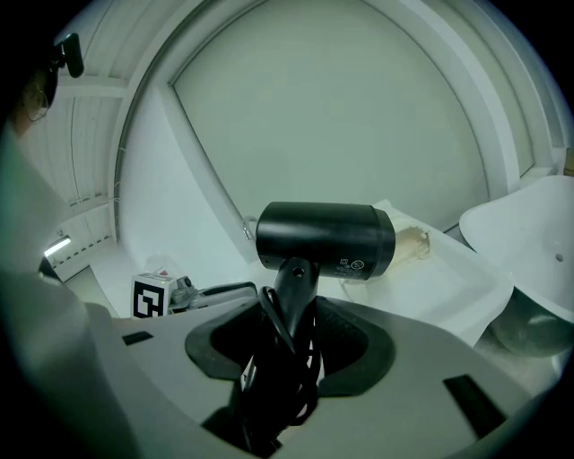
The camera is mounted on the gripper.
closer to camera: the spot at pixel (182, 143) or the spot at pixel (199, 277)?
the spot at pixel (182, 143)

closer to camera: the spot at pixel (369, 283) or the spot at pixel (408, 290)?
the spot at pixel (408, 290)

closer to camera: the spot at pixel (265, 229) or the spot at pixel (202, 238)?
the spot at pixel (265, 229)

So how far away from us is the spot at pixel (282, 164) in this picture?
67.7 centimeters

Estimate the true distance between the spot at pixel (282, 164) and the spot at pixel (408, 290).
71.5 centimeters

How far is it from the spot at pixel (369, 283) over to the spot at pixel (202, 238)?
92.0 centimeters

